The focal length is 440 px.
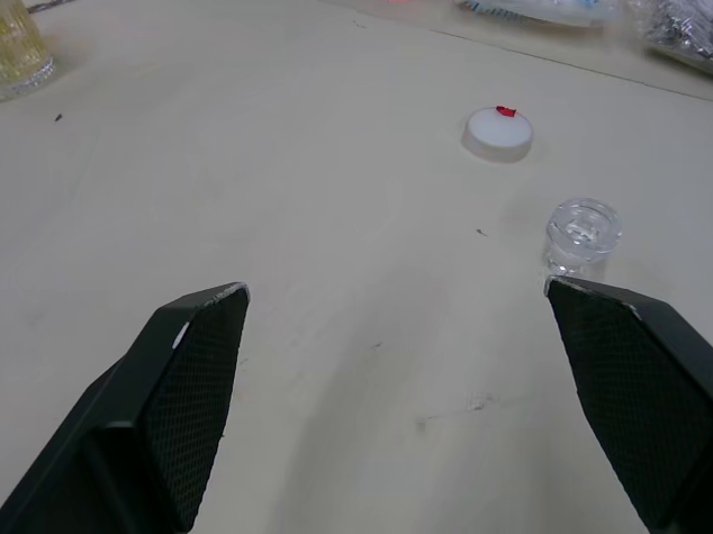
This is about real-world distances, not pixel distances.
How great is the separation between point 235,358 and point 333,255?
0.108 m

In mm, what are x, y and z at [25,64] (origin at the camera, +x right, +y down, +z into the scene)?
(-213, -130, 280)

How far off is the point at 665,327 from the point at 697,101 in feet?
0.995

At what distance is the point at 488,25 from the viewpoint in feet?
1.136

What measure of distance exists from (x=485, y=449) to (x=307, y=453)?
0.188 ft

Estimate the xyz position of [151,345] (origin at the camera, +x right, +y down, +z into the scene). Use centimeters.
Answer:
(-3.1, 1.2, 6.7)

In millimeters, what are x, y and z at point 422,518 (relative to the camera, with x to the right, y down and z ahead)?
(19, 75, 130)

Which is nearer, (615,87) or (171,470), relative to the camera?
(171,470)

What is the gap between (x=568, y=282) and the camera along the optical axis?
9.5 cm

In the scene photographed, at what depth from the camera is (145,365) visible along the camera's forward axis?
0.063m

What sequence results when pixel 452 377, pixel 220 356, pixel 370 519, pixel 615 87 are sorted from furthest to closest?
1. pixel 615 87
2. pixel 452 377
3. pixel 370 519
4. pixel 220 356

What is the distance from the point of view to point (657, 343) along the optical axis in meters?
0.066

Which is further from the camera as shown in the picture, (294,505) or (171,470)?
(294,505)

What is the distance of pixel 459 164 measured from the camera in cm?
24.0

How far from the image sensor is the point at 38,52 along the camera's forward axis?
0.944 feet

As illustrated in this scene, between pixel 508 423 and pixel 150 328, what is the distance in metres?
0.120

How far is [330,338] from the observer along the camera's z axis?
17.1 centimetres

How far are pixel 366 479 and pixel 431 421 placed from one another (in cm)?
2.9

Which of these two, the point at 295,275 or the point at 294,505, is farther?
the point at 295,275

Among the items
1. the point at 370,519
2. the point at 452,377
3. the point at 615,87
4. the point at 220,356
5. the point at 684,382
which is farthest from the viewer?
the point at 615,87

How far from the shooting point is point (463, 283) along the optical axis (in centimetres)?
18.9

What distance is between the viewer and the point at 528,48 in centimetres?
32.3

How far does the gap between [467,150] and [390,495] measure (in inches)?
7.24
